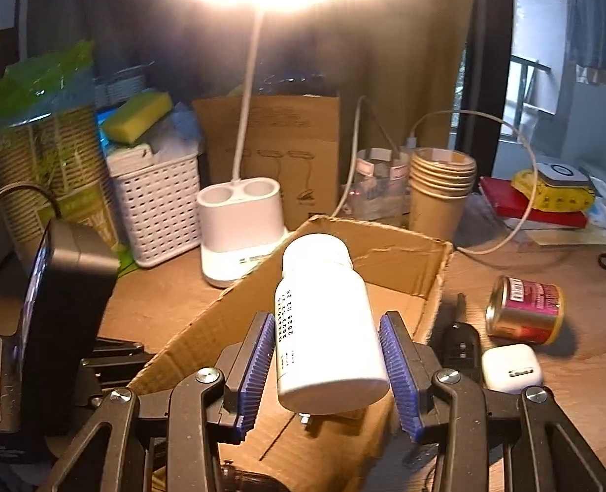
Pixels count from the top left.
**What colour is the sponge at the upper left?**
Yellow

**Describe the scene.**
A two-jawed gripper is at work over a cluttered wooden table with an open cardboard box on it. Around the box are a lit lamp, a basket, paper cups and various small items.

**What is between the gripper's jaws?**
It is a white bottle with printed text on its side.

**depth check: pixel (366, 402) beyond pixel (139, 85)? Answer in JSON.**
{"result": false}

